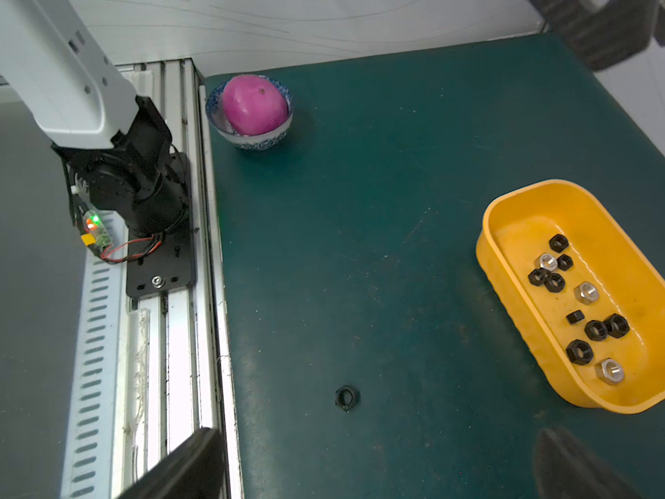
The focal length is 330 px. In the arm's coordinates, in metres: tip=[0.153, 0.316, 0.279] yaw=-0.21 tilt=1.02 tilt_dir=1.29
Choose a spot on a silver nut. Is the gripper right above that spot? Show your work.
Silver nut: pixel (611, 373)
Spot straight below the gripper: (346, 468)
Error right in the picture ≈ 0.308 m
Error up in the picture ≈ 0.092 m
Picture right, in the arm's axes = (cos(yaw), sin(yaw)) = (cos(-0.21), sin(-0.21)) = (0.978, -0.208)
Picture up, in the arm's axes = (-sin(yaw), cos(yaw)) = (0.208, 0.978)
Move = error right * picture right + error up * picture up = 0.308 * (0.978, -0.208) + 0.092 * (0.208, 0.978) = (0.320, 0.026) m
Goal = tip + move = (0.153, 0.316) + (0.320, 0.026) = (0.473, 0.342) m
Distance to move = sqrt(0.320^2 + 0.026^2) = 0.321 m
Lined up (within 0.02 m)? 0.321 >= 0.02, so no
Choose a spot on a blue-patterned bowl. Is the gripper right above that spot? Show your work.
Blue-patterned bowl: pixel (262, 141)
Spot straight below the gripper: (346, 468)
Error right in the picture ≈ -0.133 m
Error up in the picture ≈ 0.353 m
Picture right, in the arm's axes = (cos(yaw), sin(yaw)) = (cos(-0.21), sin(-0.21)) = (0.978, -0.208)
Picture up, in the arm's axes = (-sin(yaw), cos(yaw)) = (0.208, 0.978)
Move = error right * picture right + error up * picture up = -0.133 * (0.978, -0.208) + 0.353 * (0.208, 0.978) = (-0.057, 0.373) m
Goal = tip + move = (0.153, 0.316) + (-0.057, 0.373) = (0.096, 0.689) m
Distance to move = sqrt((-0.057)^2 + 0.373^2) = 0.377 m
Lined up (within 0.02 m)? 0.377 >= 0.02, so no
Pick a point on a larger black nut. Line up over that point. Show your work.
Larger black nut: pixel (594, 331)
Spot straight below the gripper: (346, 468)
Error right in the picture ≈ 0.295 m
Error up in the picture ≈ 0.137 m
Picture right, in the arm's axes = (cos(yaw), sin(yaw)) = (cos(-0.21), sin(-0.21)) = (0.978, -0.208)
Picture up, in the arm's axes = (-sin(yaw), cos(yaw)) = (0.208, 0.978)
Move = error right * picture right + error up * picture up = 0.295 * (0.978, -0.208) + 0.137 * (0.208, 0.978) = (0.317, 0.073) m
Goal = tip + move = (0.153, 0.316) + (0.317, 0.073) = (0.470, 0.389) m
Distance to move = sqrt(0.317^2 + 0.073^2) = 0.325 m
Lined up already (within 0.02 m)? 0.325 >= 0.02, so no
